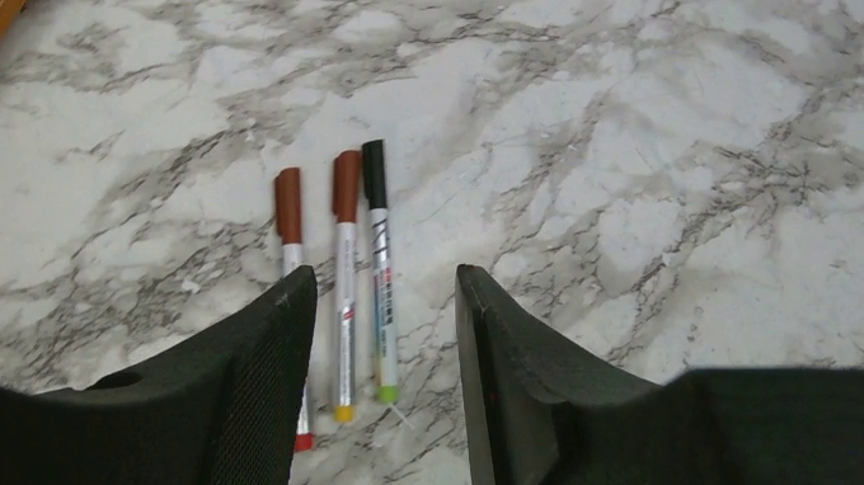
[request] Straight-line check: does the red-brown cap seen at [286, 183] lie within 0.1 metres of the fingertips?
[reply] no
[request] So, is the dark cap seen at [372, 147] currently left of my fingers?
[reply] yes
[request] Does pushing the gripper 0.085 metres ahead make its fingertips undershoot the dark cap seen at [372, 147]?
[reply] yes
